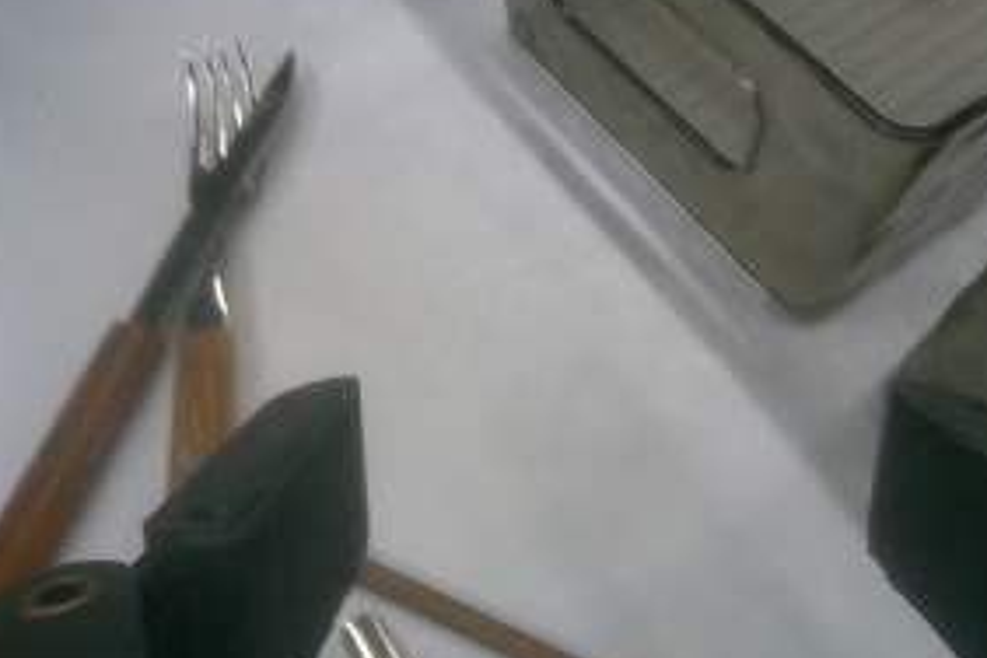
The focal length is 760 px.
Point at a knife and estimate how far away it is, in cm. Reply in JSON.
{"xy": [47, 502], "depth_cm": 18.4}
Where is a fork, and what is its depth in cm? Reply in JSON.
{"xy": [218, 82], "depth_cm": 25.7}
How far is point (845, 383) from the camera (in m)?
0.20
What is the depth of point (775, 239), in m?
0.19
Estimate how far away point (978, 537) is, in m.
0.08
